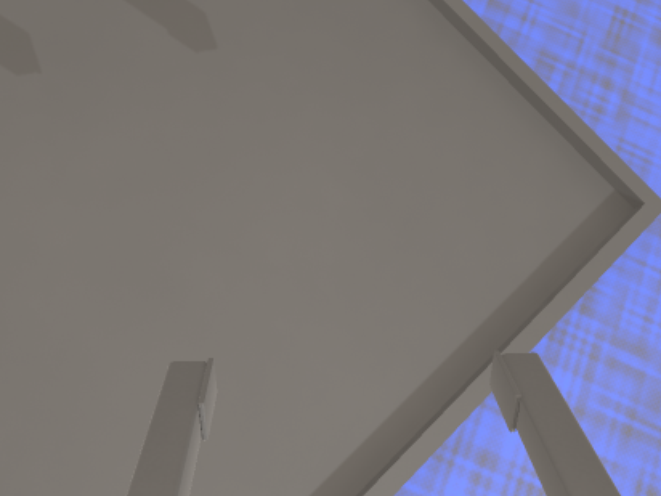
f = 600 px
The spot at pixel (x=135, y=56) is at a depth of 254 mm.
The tray at (x=218, y=215) has a depth from the camera of 243 mm.
Looking through the camera, the spot at pixel (x=97, y=471) is about 215 mm away.
The spot at pixel (x=300, y=334) has a depth from the camera of 237 mm.
Measured from the camera, the spot at pixel (x=644, y=215) is 264 mm away.
